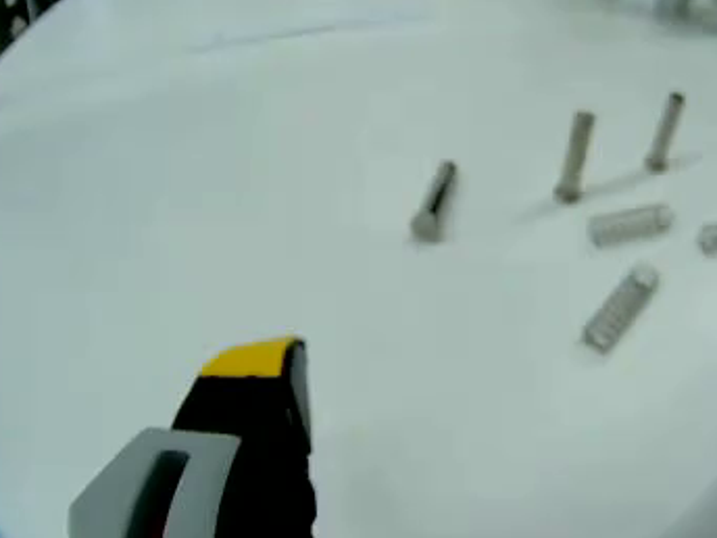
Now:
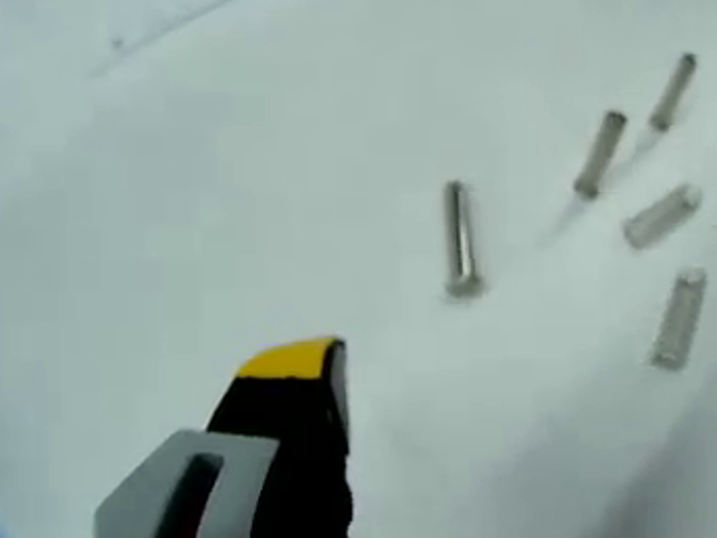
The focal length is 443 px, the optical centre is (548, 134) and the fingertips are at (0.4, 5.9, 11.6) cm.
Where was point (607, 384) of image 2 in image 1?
[538, 350]
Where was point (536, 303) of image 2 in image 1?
[488, 263]
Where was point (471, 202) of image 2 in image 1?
[457, 179]
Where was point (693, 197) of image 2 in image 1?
[666, 216]
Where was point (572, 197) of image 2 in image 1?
[549, 198]
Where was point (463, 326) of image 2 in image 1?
[418, 266]
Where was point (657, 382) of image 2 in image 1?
[583, 359]
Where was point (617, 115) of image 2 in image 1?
[585, 115]
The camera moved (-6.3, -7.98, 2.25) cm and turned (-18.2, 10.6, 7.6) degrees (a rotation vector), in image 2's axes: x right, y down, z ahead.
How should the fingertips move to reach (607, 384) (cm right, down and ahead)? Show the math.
Same point in image 1: (538, 350)
Lens distortion: too large to triangulate
Depth ≈ 17.9 cm
Right of the camera ≈ 2.7 cm
Down from the camera ≈ 11.5 cm
Offset = (right, down, depth) - fingertips = (2.7, 11.5, 17.9) - (0.4, 5.9, 11.6) = (2.3, 5.6, 6.3) cm
Between the fingers? no
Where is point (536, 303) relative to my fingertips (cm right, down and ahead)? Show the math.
Same point in image 1: (488, 263)
Lens distortion: small
With the camera's turn undone = (488, 263) rotated by (18.2, -10.6, -7.6) degrees = (414, 133)
Shift in y = 133 - 303 = -170 px
Pixels from centre = 133 - 134 = -1 px
Depth = (focal length * move down - pixels from centre * move ahead) / shift = (443 * (-7.98) - (-1) * 2.25) / (-170) = (-3535.14 - (-2.25)) / (-170) = -3532.89 / (-170) = 20.8 cm
Right of the camera ≈ -0.6 cm
Down from the camera ≈ 8.3 cm
Offset = (right, down, depth) - fingertips = (-0.6, 8.3, 20.8) - (0.4, 5.9, 11.6) = (-1.0, 2.4, 9.2) cm
Between the fingers? no
